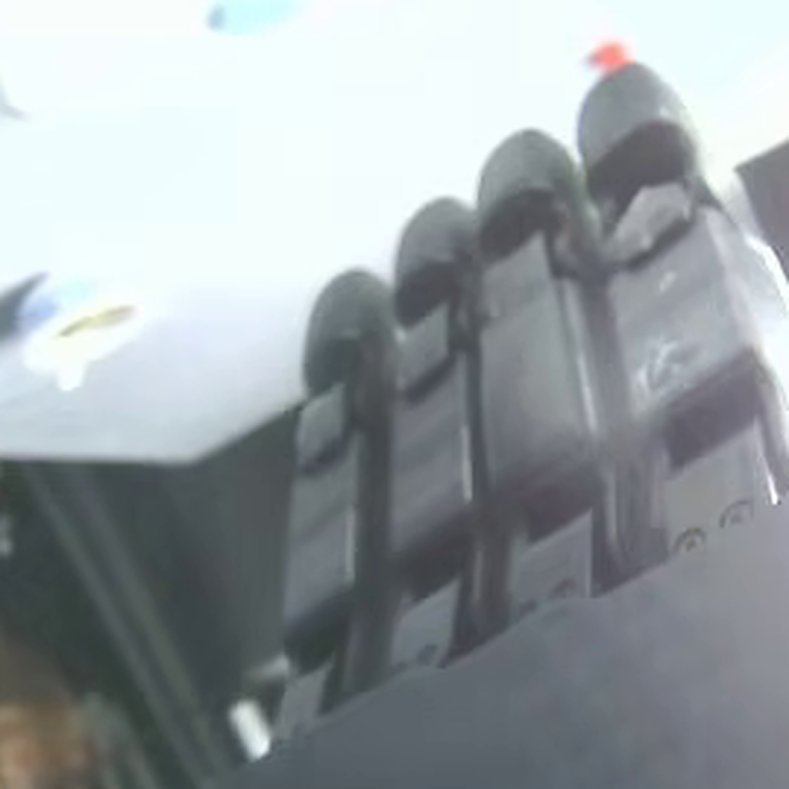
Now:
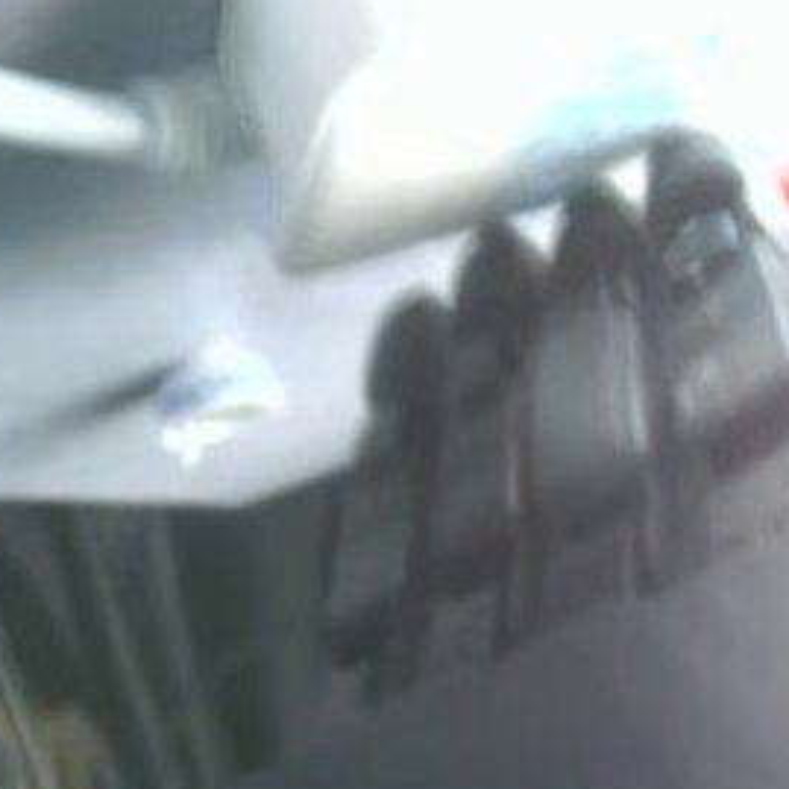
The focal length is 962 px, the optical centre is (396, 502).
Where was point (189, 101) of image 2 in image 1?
out of view
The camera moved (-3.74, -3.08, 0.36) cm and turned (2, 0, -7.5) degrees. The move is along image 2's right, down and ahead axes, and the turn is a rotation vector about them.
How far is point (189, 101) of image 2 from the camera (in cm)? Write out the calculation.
Same point in image 1: out of view, so can't triangulate
Depth by eye ≈ 12.4 cm
